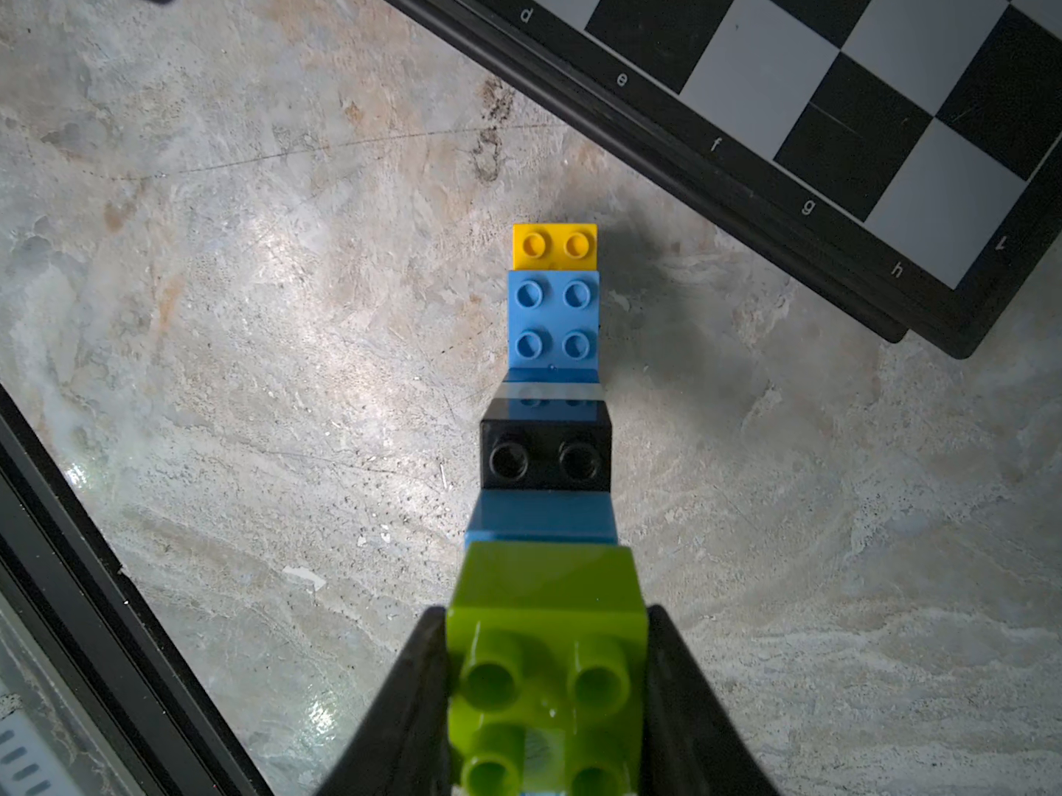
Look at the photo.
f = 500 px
Q: Relative to the lime-green brick at <546, 619>, where is the yellow brick at <550, 248> along the camera's left/right, up/down and forward/back axes?
Options: 3 millimeters to the right; 73 millimeters down; 90 millimeters forward | 3 millimeters to the right; 73 millimeters up; 90 millimeters forward
A: 3 millimeters to the right; 73 millimeters up; 90 millimeters forward
Q: Assuming the blue brick at <555, 309> stays put, should the lime-green brick at <546, 619> be carried down or up in the picture to reach it?
Options: down | up
A: up
Q: Does the blue brick at <555, 309> measure under 50 millimeters across?
Options: No | Yes
A: Yes
Q: From where the camera sits, is the lime-green brick at <546, 619> farther or closer than the blue brick at <555, 309>?
Options: closer | farther
A: closer
